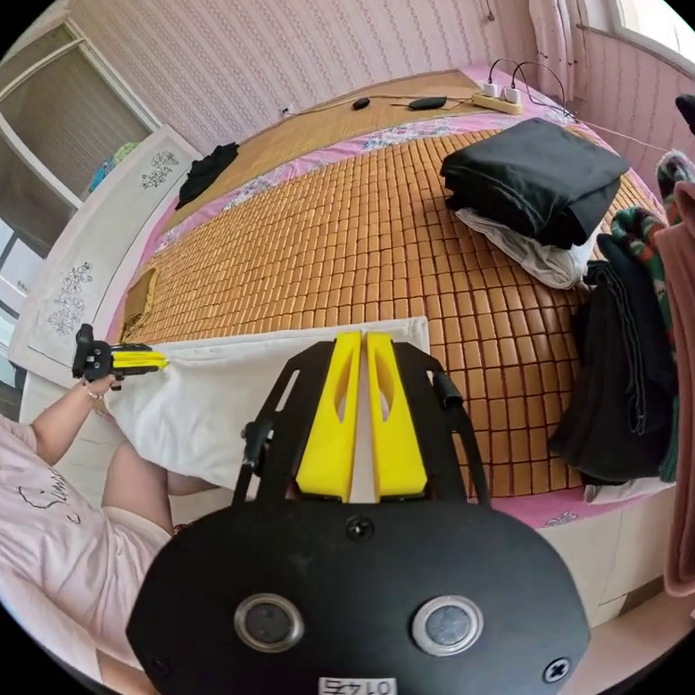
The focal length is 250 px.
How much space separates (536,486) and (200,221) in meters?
1.318

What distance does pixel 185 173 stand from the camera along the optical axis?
53.13 inches

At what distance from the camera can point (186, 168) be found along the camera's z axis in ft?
4.439

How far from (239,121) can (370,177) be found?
1.615 metres

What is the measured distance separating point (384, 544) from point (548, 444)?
29.2 centimetres

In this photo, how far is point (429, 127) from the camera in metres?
0.554

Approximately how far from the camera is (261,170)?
868 mm

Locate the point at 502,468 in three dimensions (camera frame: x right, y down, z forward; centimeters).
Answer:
(17.6, 14.2, 23.4)

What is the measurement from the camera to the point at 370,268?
1.382 ft

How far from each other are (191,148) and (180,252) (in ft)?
4.529

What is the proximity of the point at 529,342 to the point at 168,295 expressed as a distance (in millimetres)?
1003

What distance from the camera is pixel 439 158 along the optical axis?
47.1 cm

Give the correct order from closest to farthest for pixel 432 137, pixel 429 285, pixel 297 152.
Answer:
pixel 429 285, pixel 432 137, pixel 297 152

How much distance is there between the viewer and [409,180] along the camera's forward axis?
47.3 cm

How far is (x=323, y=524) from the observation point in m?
0.048

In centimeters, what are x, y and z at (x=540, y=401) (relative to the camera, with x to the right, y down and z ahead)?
(22.9, 6.9, 24.1)

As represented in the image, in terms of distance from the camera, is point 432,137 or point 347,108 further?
point 347,108

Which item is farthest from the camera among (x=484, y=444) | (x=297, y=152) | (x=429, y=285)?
(x=297, y=152)

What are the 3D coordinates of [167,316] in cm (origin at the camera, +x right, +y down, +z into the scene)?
(-58.2, -9.2, 68.3)

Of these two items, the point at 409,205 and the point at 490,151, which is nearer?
the point at 490,151

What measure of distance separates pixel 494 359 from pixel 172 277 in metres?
1.018

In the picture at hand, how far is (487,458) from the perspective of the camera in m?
0.247

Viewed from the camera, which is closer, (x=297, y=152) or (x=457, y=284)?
(x=457, y=284)
